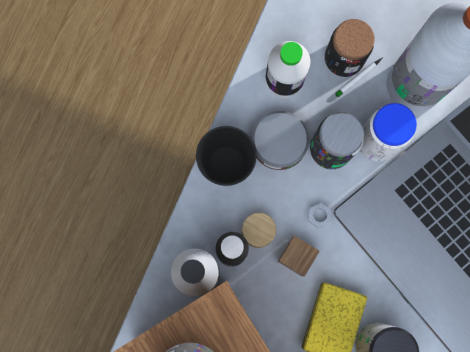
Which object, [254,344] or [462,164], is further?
[462,164]

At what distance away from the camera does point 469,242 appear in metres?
1.141

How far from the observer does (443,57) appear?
3.093ft

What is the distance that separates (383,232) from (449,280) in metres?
0.118

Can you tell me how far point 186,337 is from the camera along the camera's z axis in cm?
84.4

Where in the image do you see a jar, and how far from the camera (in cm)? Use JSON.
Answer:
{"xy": [337, 140], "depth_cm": 105.4}

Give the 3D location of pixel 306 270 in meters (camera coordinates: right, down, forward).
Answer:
(0.102, 0.135, 1.105)

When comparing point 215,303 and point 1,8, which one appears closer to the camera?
point 215,303

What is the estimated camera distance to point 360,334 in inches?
43.61

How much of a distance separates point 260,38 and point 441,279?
0.453 metres

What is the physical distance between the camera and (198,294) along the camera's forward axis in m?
1.010

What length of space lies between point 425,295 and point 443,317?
0.040 metres

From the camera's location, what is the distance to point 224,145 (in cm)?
116.0

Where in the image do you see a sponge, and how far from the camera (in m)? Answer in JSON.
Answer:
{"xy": [334, 320], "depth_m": 1.100}

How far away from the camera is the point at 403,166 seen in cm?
115.7

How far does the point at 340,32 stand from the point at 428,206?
28.9cm

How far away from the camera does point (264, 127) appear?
114.1 centimetres

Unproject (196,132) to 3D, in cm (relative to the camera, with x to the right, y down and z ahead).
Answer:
(-9.4, -10.7, 189.5)

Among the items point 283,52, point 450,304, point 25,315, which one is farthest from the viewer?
point 25,315
